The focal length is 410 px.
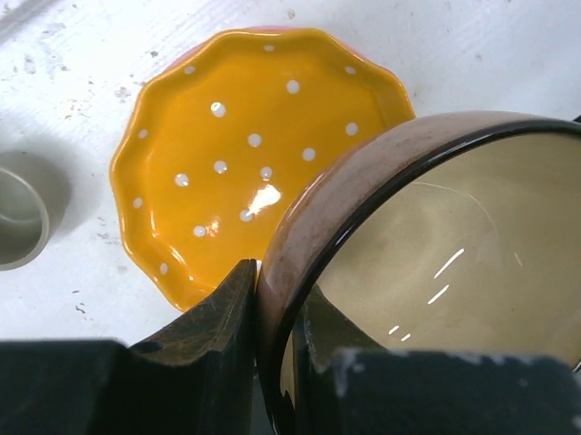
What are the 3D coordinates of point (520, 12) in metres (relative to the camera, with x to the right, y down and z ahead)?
(0.171, -0.152, 0.304)

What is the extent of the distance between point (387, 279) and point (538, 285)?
0.057m

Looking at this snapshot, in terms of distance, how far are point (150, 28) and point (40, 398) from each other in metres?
0.277

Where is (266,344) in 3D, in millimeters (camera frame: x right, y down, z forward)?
(-6, 30, 98)

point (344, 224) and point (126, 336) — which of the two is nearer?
point (344, 224)

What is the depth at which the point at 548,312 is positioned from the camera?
0.157 meters

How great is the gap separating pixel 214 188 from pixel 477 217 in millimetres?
157

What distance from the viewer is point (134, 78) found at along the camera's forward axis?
10.67 inches

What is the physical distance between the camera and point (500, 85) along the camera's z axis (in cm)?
32.1

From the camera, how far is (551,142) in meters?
0.112

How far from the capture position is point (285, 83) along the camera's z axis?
238mm

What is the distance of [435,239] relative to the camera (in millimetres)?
171

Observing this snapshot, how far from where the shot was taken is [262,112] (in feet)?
0.801

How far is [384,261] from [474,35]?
0.223m

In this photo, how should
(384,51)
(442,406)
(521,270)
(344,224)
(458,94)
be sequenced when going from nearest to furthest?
(442,406) < (344,224) < (521,270) < (384,51) < (458,94)

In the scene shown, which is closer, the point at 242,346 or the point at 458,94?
the point at 242,346

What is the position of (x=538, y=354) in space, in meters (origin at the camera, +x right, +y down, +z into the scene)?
(0.098, 0.054, 0.159)

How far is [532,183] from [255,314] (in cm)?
10.1

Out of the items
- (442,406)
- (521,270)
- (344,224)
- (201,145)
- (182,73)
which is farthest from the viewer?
(201,145)

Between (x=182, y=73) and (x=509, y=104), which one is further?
(x=509, y=104)

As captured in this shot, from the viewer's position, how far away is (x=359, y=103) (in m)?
0.247

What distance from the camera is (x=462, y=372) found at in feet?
0.105

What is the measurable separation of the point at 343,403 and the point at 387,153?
75 mm
